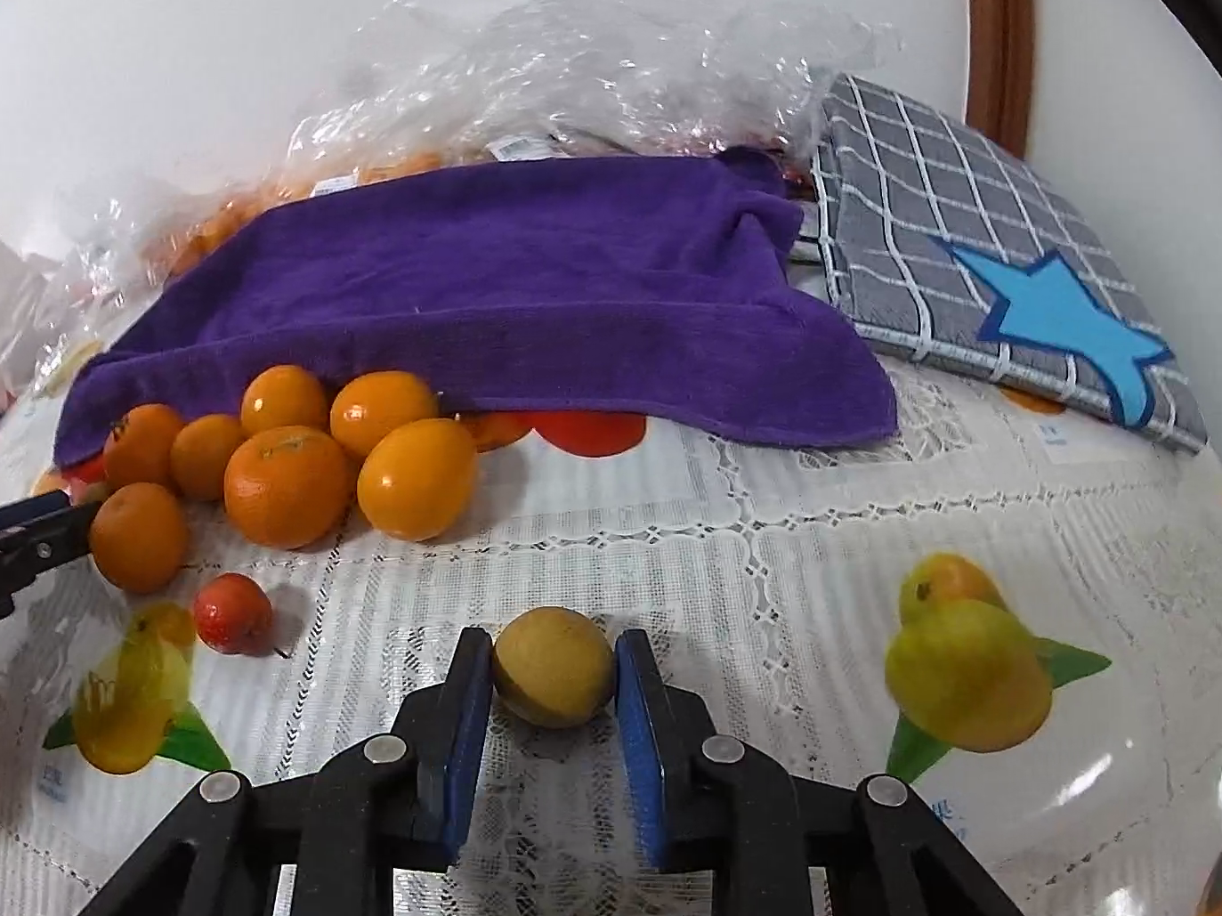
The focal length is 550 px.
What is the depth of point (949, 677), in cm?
10.8
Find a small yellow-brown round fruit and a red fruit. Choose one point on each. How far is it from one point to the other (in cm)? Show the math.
Small yellow-brown round fruit: at (554, 673), depth ≈ 10.2 cm
Red fruit: at (229, 609), depth ≈ 12.8 cm
Offset across the image ≈ 8.8 cm
Depth offset = 12.8 − 10.2 = 2.6 cm
Total distance = √(offset across the image² + depth offset²) = √(8.8² + 2.6²) = 9.2 cm
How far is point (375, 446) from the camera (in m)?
0.152
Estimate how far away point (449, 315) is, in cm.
17.0
